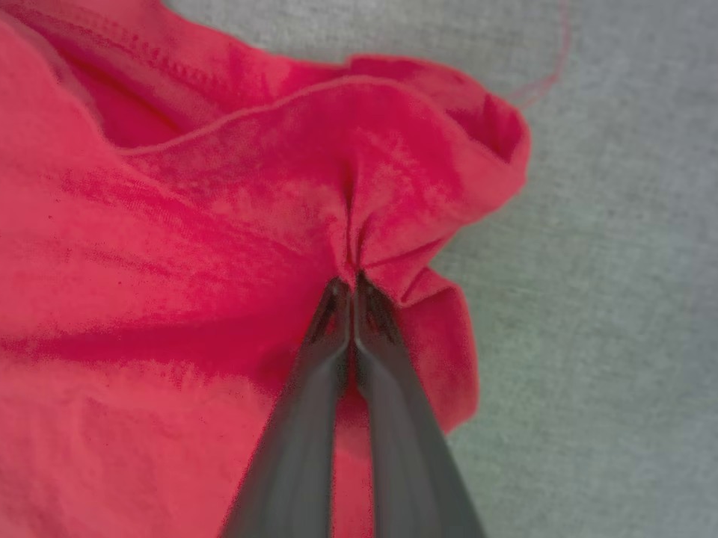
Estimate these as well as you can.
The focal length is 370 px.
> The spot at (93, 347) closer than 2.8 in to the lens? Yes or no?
No
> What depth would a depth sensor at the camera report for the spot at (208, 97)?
Seen from the camera, the spot at (208, 97) lies at a depth of 3.5 in.
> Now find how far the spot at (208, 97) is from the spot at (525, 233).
Straight-line distance, the spot at (525, 233) to the spot at (208, 97): 3.5 in.
